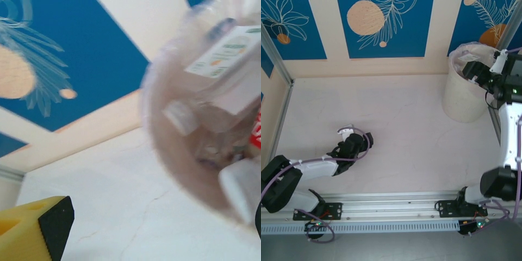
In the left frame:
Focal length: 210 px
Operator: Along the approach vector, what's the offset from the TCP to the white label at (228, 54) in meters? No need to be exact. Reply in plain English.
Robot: 0.18 metres or so.
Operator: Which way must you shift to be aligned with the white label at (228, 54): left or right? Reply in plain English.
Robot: I'm going with right.
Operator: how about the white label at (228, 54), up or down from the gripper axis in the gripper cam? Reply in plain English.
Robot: Up, in its own frame.
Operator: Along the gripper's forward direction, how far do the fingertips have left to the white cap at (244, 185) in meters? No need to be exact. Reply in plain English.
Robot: About 0.03 metres along the axis.
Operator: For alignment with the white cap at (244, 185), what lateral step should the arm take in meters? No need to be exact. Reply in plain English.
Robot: For the white cap at (244, 185): 0.05 metres to the right.
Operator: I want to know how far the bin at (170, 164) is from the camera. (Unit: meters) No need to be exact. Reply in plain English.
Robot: About 0.19 metres from the camera.
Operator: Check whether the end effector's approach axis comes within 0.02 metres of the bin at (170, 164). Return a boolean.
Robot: false
